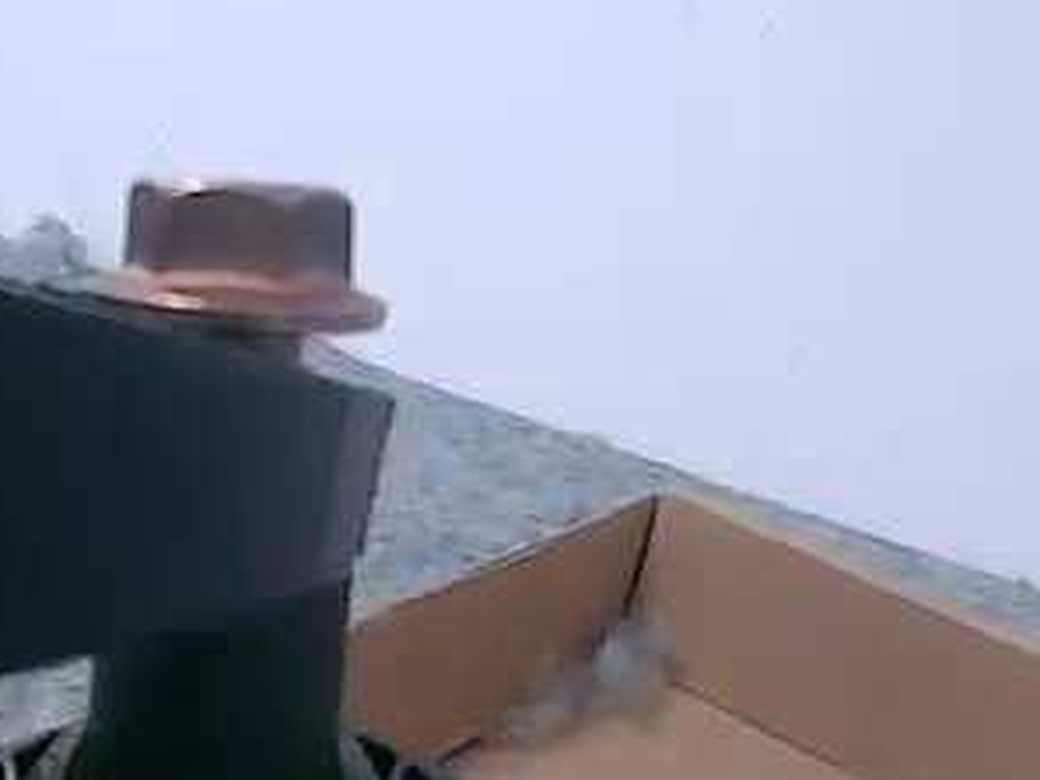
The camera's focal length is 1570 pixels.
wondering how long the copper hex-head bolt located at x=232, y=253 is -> around 1.6 cm
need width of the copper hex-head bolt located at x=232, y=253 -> Something like 1.0 cm.
